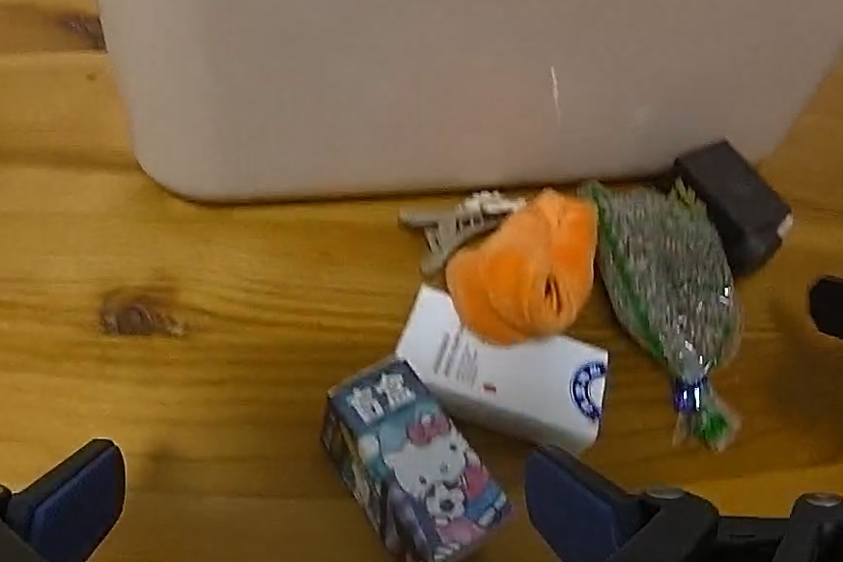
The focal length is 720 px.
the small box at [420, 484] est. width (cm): 3
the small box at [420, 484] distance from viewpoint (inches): 6
